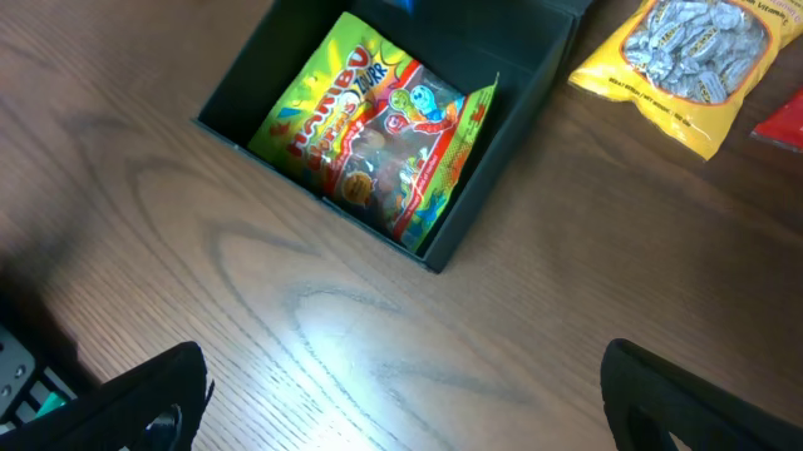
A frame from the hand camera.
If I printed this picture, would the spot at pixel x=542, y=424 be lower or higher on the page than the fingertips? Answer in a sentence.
In the picture, the spot at pixel x=542, y=424 appears lower than the fingertips.
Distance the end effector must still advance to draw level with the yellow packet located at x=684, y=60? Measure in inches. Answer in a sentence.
Along the gripper's pointing direction, the yellow packet located at x=684, y=60 lies ahead of the fingertips by 9.1in.
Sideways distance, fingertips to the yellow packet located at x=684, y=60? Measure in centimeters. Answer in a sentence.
The lateral shift required before the jaws line up with the yellow packet located at x=684, y=60 is 19.8cm to the right.
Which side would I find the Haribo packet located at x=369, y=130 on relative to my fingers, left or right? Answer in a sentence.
To center on the Haribo packet located at x=369, y=130, the arm must translate left.
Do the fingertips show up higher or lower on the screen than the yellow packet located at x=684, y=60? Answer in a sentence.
In the shot, the fingertips appear lower than the yellow packet located at x=684, y=60.
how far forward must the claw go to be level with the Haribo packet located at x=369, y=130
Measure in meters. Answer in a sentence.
The approach-axis offset between the TCP and the Haribo packet located at x=369, y=130 is 0.245m.
